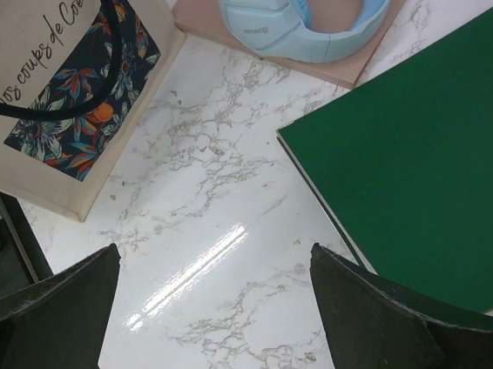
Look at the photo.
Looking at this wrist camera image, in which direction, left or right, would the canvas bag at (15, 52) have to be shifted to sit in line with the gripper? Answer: right
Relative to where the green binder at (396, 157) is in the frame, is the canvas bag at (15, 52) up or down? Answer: up
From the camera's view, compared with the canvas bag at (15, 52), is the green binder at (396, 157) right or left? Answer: right
